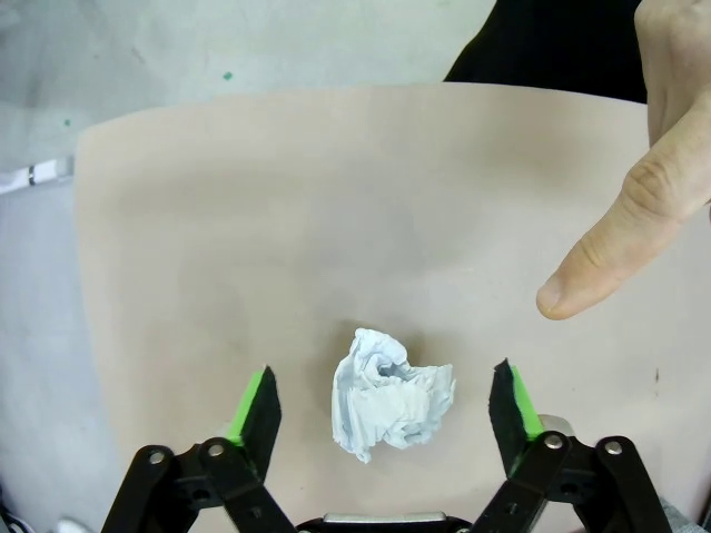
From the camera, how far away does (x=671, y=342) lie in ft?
0.653

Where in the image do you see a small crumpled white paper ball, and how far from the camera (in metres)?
[389,403], 0.152 metres

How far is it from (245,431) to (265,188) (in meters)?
0.105

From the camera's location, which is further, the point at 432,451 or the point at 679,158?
the point at 432,451

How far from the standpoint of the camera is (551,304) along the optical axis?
0.116 metres

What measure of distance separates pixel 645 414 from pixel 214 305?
10.37 inches

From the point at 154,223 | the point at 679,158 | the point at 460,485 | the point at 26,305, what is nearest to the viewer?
the point at 679,158

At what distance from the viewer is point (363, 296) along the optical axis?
179 millimetres

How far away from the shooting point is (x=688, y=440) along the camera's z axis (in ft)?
0.682

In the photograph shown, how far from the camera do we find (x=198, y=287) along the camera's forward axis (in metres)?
0.172

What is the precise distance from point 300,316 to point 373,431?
0.059m

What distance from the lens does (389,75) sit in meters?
1.062

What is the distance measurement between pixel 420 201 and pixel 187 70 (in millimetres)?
1105

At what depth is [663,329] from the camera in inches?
7.79

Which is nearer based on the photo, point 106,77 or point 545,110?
point 545,110

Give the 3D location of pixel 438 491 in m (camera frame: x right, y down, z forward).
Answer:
(0.044, 0.119, 0.188)

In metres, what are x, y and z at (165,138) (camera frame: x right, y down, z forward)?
(-0.088, -0.059, 0.167)

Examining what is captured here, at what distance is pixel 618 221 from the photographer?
9.8 cm
